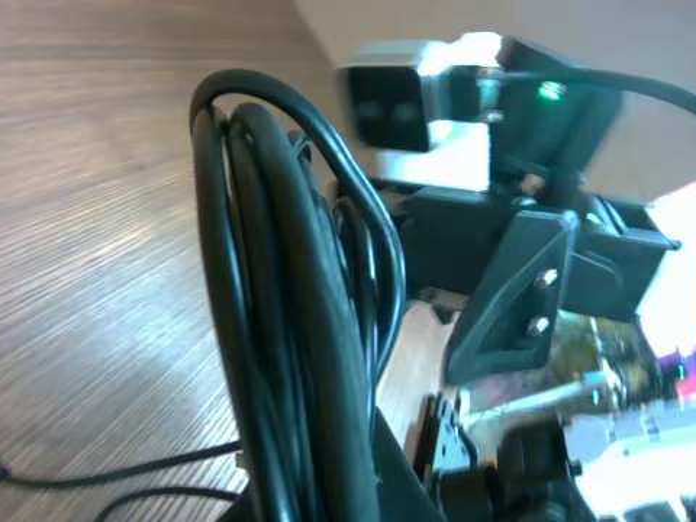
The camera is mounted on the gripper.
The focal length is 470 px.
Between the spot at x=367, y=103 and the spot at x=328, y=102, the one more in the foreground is the spot at x=367, y=103.
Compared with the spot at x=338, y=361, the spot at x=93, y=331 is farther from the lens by 0.219m.
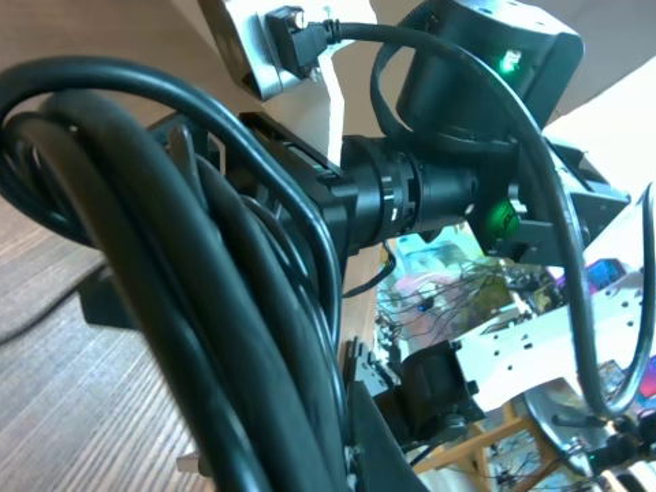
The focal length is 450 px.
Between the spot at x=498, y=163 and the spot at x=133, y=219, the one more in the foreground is the spot at x=133, y=219.
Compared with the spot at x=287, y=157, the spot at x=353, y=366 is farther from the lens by 0.395m.
